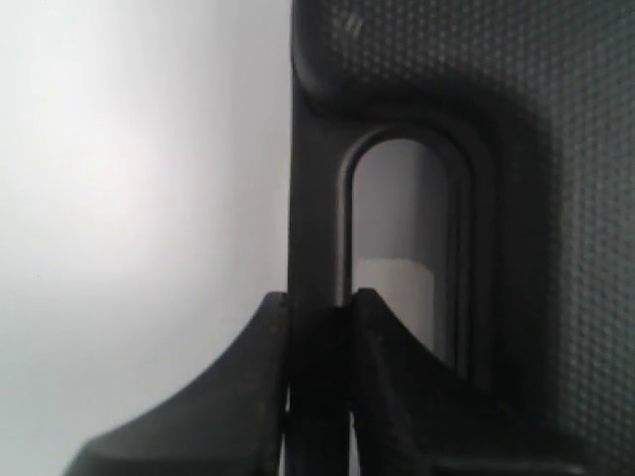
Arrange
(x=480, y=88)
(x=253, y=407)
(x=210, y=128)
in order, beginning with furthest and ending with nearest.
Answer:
1. (x=210, y=128)
2. (x=480, y=88)
3. (x=253, y=407)

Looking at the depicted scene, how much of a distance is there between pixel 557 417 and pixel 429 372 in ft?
0.09

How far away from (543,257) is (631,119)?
28 mm

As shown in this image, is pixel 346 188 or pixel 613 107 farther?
pixel 346 188

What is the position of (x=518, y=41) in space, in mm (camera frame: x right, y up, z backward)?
(35, 30, -86)

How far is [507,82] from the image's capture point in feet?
0.28

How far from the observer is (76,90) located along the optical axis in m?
0.17

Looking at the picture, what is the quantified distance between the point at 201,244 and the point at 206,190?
18 millimetres

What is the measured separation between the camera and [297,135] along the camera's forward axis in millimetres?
106

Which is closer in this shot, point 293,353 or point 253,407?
point 253,407

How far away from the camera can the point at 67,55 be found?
17.1cm

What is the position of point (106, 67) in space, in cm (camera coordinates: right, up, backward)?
(-7.2, 5.1, -17.0)

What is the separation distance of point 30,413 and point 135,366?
4.2 centimetres

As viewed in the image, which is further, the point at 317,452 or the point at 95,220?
the point at 95,220

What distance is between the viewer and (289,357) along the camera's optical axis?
0.323 ft

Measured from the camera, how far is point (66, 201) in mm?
171

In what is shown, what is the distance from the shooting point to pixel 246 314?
164 millimetres

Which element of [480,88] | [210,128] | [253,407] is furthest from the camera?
[210,128]

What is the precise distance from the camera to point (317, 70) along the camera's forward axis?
0.09 m

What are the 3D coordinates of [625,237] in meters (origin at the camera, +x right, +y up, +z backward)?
(0.054, -0.004, -0.087)

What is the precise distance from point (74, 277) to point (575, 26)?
16.3cm

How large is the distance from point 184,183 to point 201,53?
0.04 metres

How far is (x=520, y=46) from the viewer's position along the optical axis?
8.6 cm
